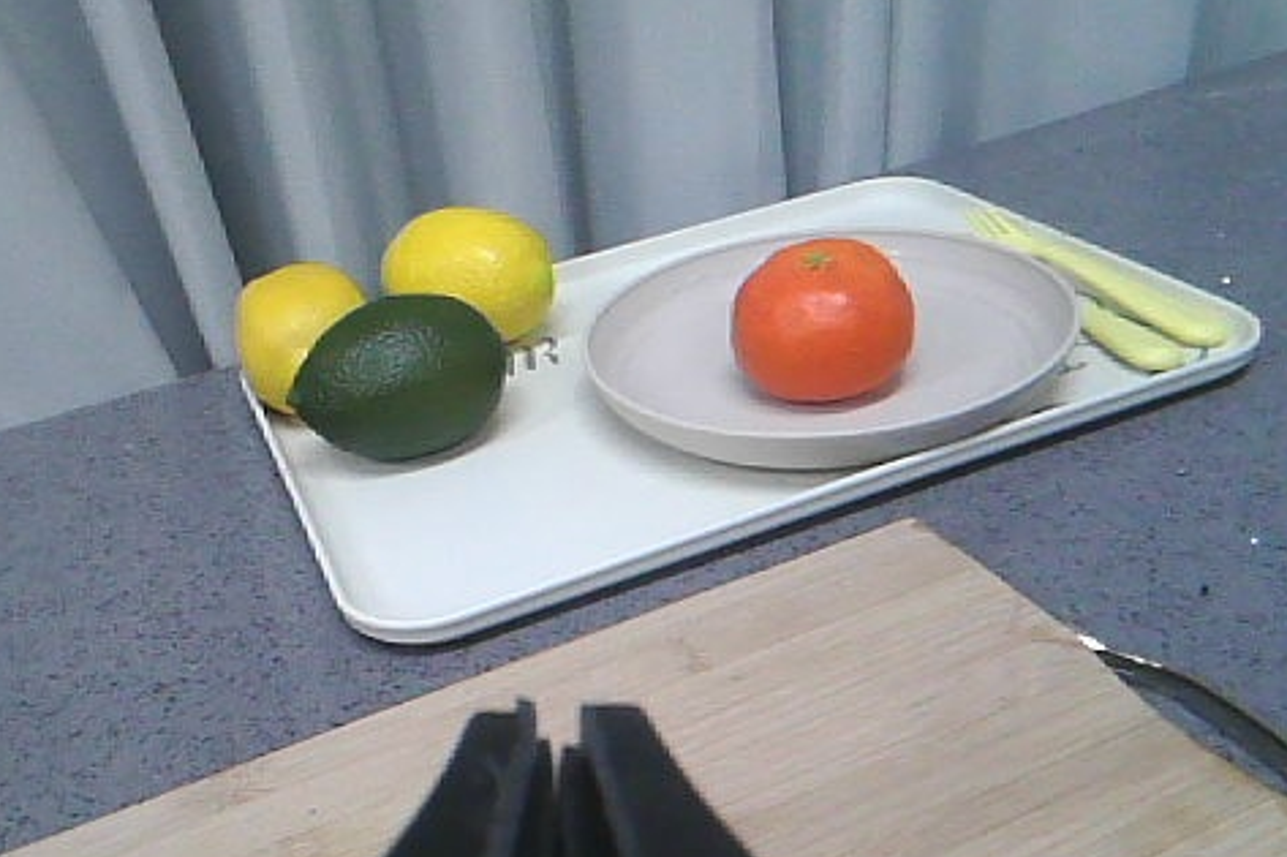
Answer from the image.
Is the breadth of the orange at (x=828, y=306) smaller than 0.1 m?
Yes
What's the depth to the orange at (x=828, y=306)? Tell me briefly.
The orange at (x=828, y=306) sits 0.500 m from the camera.
The cutting board is how far from the camera? Tell me briefly.
The cutting board lies at roughly 0.351 m from the camera.
